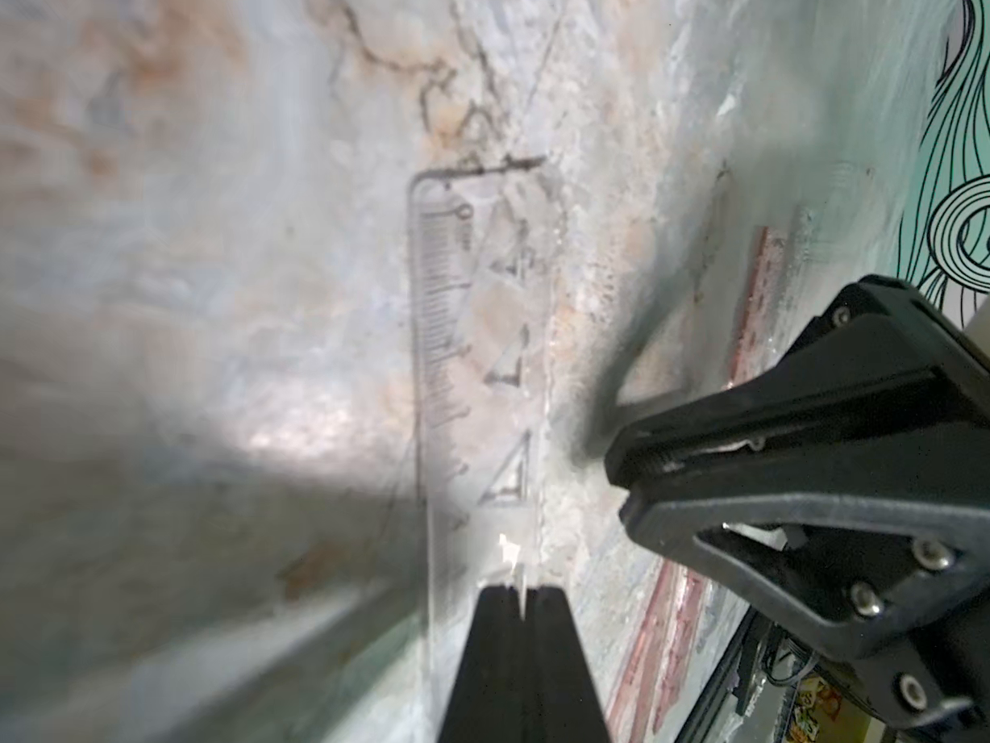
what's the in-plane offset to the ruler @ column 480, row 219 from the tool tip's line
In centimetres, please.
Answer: Lining up the fingers on the ruler @ column 480, row 219 means moving them 0.6 cm left and 6.1 cm up.
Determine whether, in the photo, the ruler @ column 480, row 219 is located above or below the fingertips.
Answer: In the photo, the ruler @ column 480, row 219 is above the fingertips.
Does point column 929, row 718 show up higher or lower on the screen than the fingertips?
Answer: In the image, point column 929, row 718 appears lower than the fingertips.
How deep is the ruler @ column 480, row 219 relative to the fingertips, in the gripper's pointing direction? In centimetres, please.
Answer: Along where the gripper points, the separation between its tips and the ruler @ column 480, row 219 is 1.8 cm.
